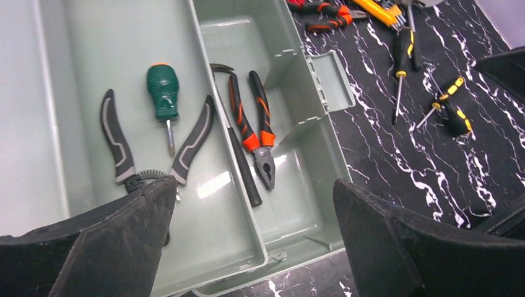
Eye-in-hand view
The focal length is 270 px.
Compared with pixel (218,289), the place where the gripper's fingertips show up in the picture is higher.
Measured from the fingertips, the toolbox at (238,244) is 14.1 cm away.
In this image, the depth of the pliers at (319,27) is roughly 50.1 cm.
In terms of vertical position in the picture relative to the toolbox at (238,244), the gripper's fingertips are further up.
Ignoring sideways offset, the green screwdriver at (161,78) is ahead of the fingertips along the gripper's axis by 15.3 cm.
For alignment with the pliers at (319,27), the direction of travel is right.
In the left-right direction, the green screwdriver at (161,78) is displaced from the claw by 9.8 cm to the left.
